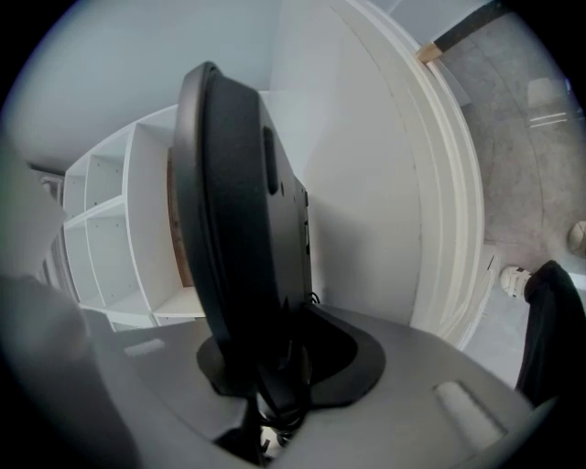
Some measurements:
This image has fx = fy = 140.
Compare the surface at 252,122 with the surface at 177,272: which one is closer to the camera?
surface at 252,122
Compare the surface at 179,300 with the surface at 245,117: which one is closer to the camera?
surface at 245,117
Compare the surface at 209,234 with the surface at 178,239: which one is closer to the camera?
surface at 209,234
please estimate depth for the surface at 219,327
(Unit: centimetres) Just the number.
4.8
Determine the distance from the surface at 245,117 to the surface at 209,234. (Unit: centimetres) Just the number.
4.5
